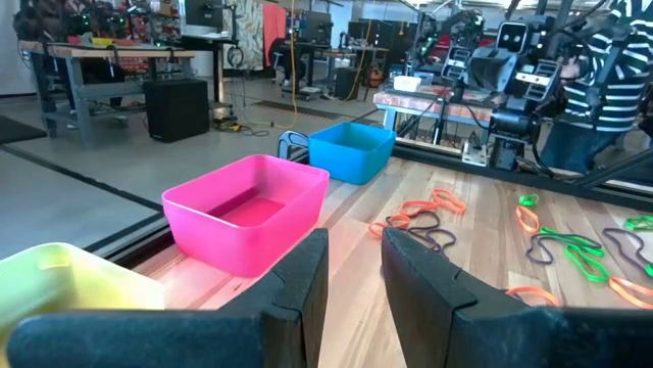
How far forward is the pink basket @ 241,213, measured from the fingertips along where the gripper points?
Still 31.9 cm.
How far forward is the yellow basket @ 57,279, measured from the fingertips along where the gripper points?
Still 11.5 cm.
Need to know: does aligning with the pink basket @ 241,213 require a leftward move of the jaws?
Yes.
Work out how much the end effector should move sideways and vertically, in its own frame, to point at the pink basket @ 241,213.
The sideways and vertical offset from the gripper's axis to the pink basket @ 241,213 is 13.2 cm to the left and 13.4 cm down.
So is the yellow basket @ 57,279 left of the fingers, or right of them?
Looks like left.
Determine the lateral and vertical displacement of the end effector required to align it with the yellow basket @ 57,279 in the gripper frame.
The gripper should go 21.9 cm to the left and 9.7 cm down.
